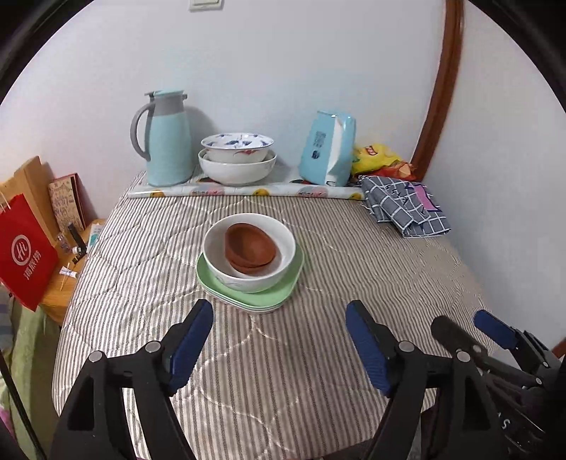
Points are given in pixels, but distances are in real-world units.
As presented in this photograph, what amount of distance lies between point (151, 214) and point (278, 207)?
279 mm

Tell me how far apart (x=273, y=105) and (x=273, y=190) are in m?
0.272

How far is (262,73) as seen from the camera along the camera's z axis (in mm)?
451

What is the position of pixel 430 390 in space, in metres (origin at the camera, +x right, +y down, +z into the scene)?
(0.233, 0.223, 0.217)

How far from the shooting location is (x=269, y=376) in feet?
0.753

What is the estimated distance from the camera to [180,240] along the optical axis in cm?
36.8

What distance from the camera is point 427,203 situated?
0.526 metres

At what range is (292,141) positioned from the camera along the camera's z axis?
609mm

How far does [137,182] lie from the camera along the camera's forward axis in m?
0.489

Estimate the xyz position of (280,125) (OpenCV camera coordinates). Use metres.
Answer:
(0.003, -0.352, 0.569)

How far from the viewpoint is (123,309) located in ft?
0.827

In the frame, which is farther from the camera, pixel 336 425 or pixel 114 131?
pixel 114 131

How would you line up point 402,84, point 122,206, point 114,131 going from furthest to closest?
point 402,84
point 114,131
point 122,206

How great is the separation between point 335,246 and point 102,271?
0.440 meters

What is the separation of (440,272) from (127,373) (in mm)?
553

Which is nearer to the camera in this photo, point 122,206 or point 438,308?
point 438,308

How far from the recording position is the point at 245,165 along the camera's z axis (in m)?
0.433

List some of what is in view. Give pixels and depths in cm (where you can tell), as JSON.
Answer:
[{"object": "soft quilted counter", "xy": [353, 269], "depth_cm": 37.7}, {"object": "blue kettle", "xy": [169, 144], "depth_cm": 42.0}, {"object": "white bowl", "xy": [249, 283], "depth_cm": 24.8}, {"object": "patterned bowl", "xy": [237, 147]}]
